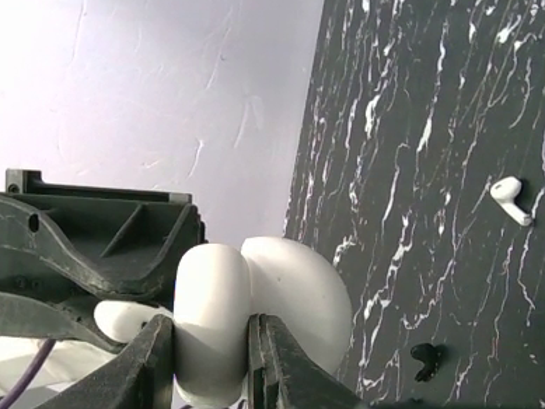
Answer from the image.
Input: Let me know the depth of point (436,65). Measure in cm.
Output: 44.6 cm.
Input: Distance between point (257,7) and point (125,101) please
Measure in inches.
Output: 8.8 in.
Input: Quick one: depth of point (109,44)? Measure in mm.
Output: 767 mm.
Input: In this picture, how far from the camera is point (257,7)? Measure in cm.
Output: 79.3 cm.
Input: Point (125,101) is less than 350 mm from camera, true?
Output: No.
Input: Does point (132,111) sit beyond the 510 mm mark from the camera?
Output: Yes.
